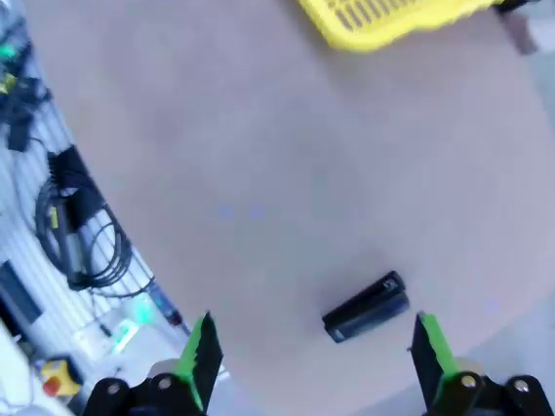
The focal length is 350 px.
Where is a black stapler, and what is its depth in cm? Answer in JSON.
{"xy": [366, 307], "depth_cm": 42.9}
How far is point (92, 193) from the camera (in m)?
0.55
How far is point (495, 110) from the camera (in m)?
0.42
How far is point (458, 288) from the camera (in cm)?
47.3
